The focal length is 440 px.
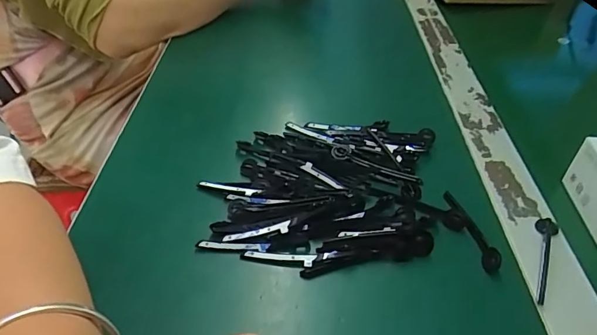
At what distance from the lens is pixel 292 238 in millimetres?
294

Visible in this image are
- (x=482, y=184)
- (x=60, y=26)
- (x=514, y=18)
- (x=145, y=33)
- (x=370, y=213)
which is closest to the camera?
(x=370, y=213)

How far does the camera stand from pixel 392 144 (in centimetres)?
36.3

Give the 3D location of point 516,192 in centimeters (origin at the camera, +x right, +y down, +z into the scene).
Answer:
(16.5, 1.9, 33.5)

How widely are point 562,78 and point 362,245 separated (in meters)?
0.697

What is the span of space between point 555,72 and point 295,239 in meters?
0.702

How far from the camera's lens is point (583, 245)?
0.666 m

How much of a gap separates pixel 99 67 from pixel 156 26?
0.252 meters

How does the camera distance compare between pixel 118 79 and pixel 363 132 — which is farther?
pixel 118 79

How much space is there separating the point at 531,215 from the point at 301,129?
0.191 m

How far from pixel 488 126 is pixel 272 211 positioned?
0.220 metres

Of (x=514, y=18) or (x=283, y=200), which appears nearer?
(x=283, y=200)

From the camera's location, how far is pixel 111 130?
0.709 m

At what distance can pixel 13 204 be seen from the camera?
0.233 m

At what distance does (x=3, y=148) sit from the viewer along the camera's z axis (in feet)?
0.848

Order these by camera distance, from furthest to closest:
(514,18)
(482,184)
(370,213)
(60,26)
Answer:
1. (514,18)
2. (60,26)
3. (482,184)
4. (370,213)

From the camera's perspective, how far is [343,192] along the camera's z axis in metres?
0.320

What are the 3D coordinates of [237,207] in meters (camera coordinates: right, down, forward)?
(-0.044, 0.029, 0.315)

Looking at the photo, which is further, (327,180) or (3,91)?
(3,91)

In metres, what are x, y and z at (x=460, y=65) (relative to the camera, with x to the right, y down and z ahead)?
(0.176, -0.112, 0.482)

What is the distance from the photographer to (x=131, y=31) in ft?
1.537

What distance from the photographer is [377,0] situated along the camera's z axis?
66.5 centimetres

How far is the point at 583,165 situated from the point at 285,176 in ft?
0.736
